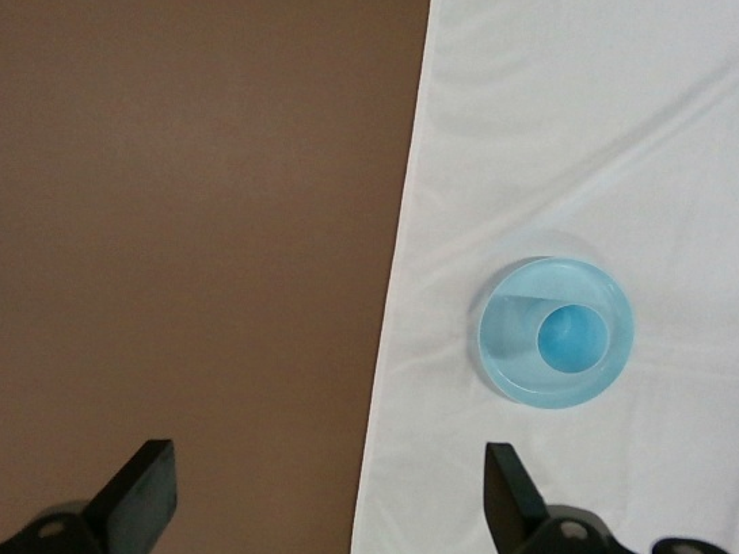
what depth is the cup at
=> ~24.0 inches
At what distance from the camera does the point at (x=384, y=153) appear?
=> ~24.0 inches
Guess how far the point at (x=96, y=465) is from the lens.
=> ~25.8 inches
